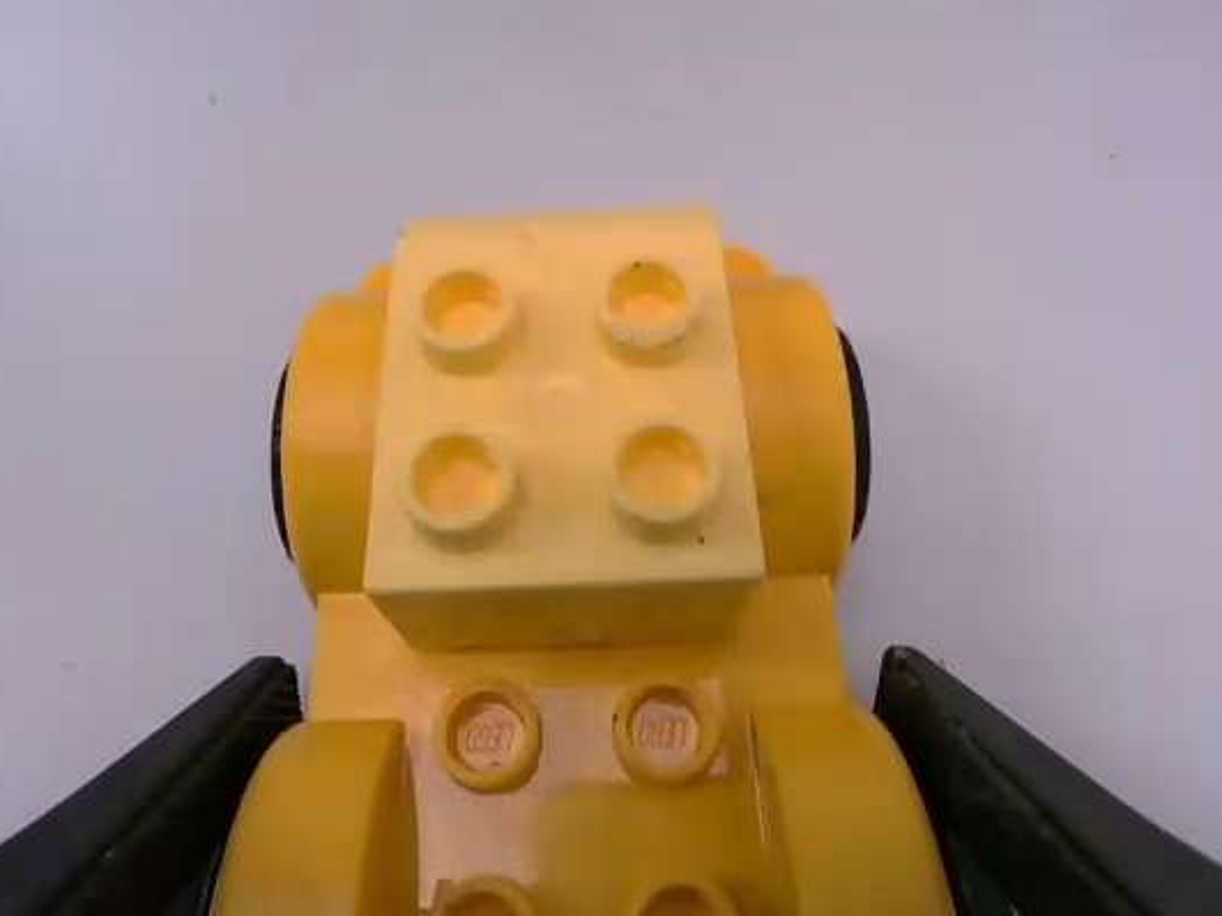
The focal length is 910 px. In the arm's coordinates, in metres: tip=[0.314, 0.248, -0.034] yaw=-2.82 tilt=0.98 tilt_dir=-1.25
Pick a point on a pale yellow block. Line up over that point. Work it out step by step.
Pale yellow block: pixel (567, 346)
Going straight down, the gripper lands at: (584, 705)
Gap right in the image ≈ -0.001 m
Gap up in the image ≈ 0.022 m
Image right, in the arm's axes = (cos(yaw), sin(yaw)) = (cos(-2.82), sin(-2.82)) = (-0.949, -0.316)
Image up, in the arm's axes = (-sin(yaw), cos(yaw)) = (0.316, -0.949)
Move = gap right · image right + gap up · image up = -0.001 · (-0.949, -0.316) + 0.022 · (0.316, -0.949) = (0.008, -0.021) m
New position = tip + move = (0.314, 0.248) + (0.008, -0.021) = (0.322, 0.227) m
Length of the move = √(0.008² + (-0.021)²) = 0.022 m
Lined up before moving (within 0.02 m)? 0.022 ≥ 0.02, so no
